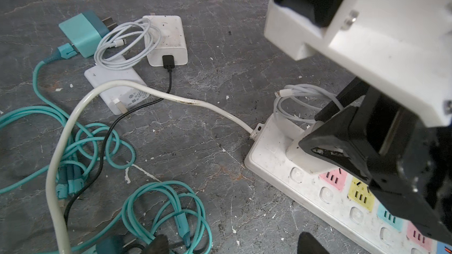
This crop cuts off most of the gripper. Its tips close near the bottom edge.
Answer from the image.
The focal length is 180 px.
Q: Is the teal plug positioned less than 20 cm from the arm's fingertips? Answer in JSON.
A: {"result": false}
